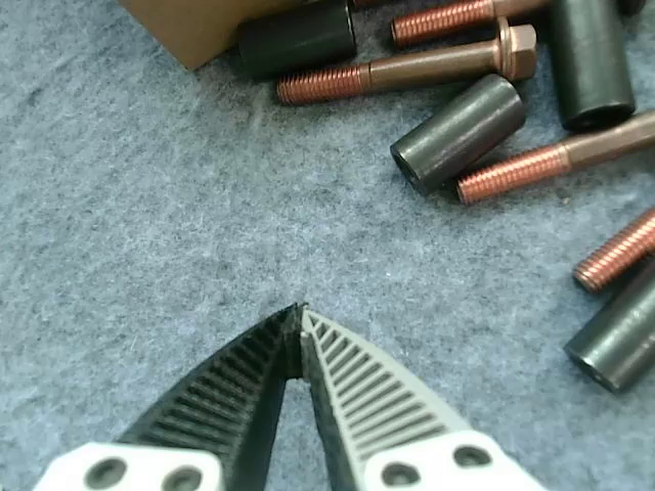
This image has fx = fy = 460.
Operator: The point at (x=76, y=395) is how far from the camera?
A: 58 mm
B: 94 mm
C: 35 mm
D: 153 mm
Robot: D
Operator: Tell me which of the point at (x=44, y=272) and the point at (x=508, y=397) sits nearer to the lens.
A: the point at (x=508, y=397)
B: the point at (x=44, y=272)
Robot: A
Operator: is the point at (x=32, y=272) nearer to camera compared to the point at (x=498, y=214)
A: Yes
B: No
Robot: B
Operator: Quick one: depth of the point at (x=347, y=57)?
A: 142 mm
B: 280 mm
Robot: A
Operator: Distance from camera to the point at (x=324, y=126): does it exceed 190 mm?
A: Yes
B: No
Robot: B
